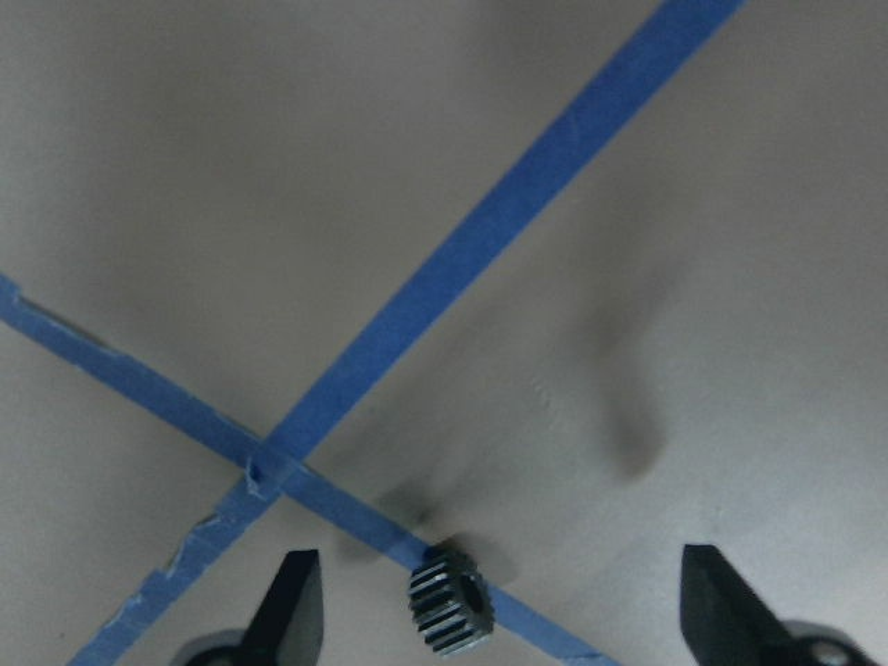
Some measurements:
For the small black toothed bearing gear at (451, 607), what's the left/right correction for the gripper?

Left 1.2 centimetres

